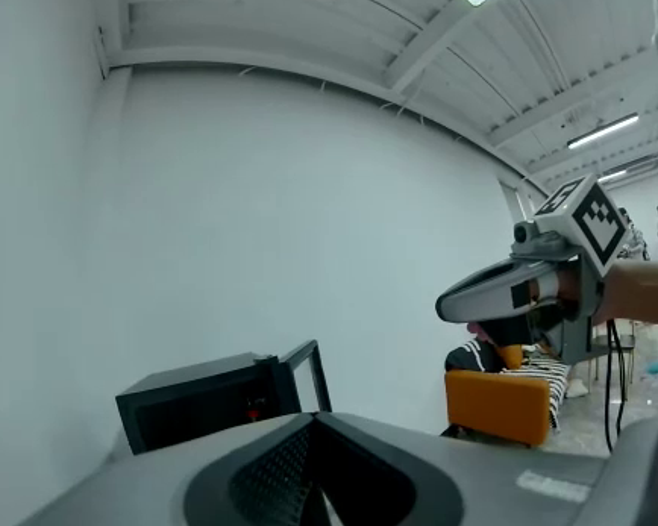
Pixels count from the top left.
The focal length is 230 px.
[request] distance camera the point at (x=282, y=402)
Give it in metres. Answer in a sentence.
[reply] Seen from the camera, the point at (x=282, y=402) lies at a depth of 0.45 m.
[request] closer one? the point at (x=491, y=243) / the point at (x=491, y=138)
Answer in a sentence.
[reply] Between the point at (x=491, y=138) and the point at (x=491, y=243), the nearer to the camera turns out to be the point at (x=491, y=243).
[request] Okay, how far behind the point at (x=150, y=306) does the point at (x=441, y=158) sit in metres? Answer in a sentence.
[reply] Seen from the camera, the point at (x=441, y=158) lies further off than the point at (x=150, y=306) by about 1.31 m.
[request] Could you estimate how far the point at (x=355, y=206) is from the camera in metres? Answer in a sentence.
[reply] Seen from the camera, the point at (x=355, y=206) lies at a depth of 1.34 m.
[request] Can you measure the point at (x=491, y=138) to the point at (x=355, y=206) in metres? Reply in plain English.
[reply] Straight-line distance, the point at (x=491, y=138) to the point at (x=355, y=206): 2.61 m.
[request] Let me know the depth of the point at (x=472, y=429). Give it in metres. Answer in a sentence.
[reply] By my estimate, the point at (x=472, y=429) is 1.21 m from the camera.
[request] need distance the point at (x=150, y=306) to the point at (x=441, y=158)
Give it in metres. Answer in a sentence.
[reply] The straight-line distance between the point at (x=150, y=306) and the point at (x=441, y=158) is 2.46 m.
